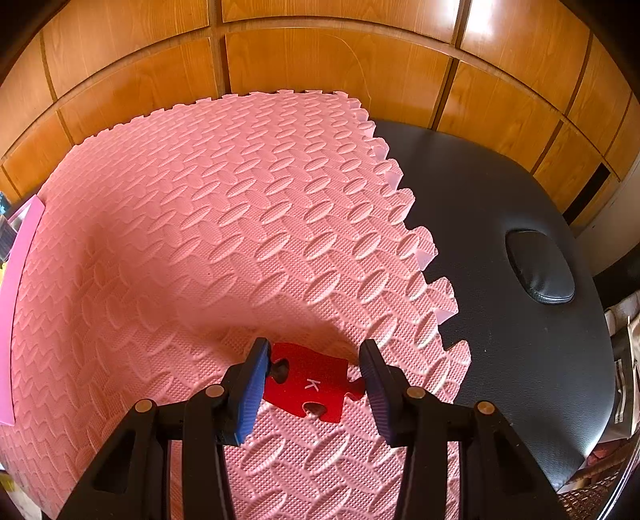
Is the camera more than 17 cm away from the spot at <147, 373>? Format: JSON
=> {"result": false}
Can you tell how far the spot at <168, 175> is from the camera, in centimeters? Format: JSON
=> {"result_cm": 19.5}
Of the spot at <459, 215> and the spot at <425, 394>, which has the smaller depth? Format: JSON
=> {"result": "spot at <425, 394>"}
From the camera, how far is the spot at <149, 229>, in centimeters? Format: JSON
=> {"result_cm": 16.2}
